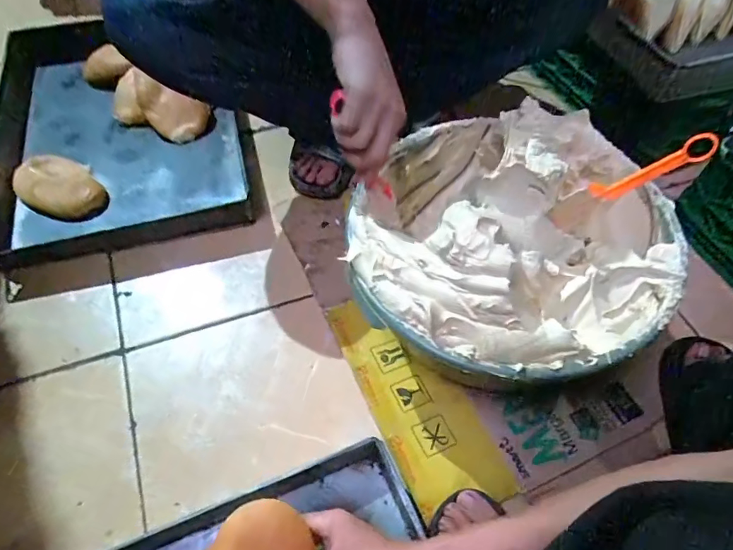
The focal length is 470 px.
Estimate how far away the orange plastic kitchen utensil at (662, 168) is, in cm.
47.1
